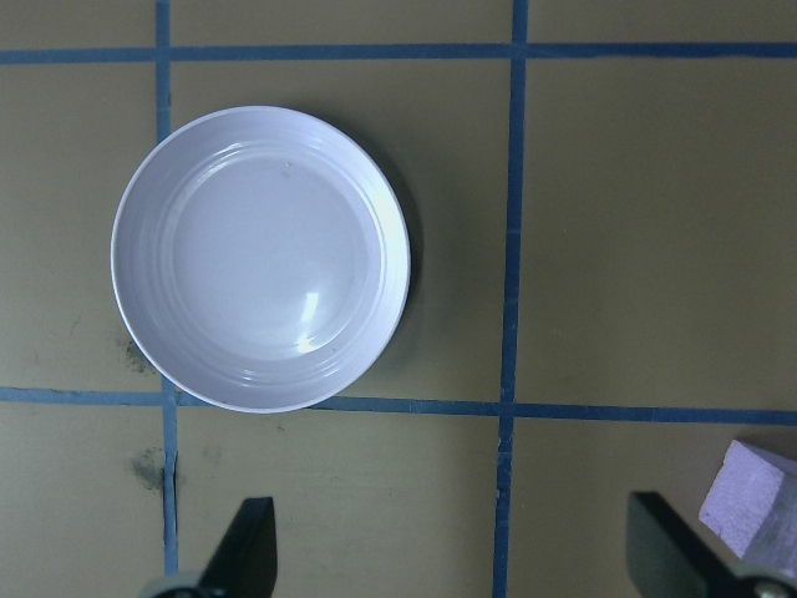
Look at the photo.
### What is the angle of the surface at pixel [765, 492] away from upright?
2°

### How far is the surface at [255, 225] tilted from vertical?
88°

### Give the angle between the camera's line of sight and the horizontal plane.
83°

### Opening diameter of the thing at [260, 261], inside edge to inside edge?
7.5 in

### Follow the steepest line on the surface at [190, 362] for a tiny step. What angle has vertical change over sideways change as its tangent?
42°

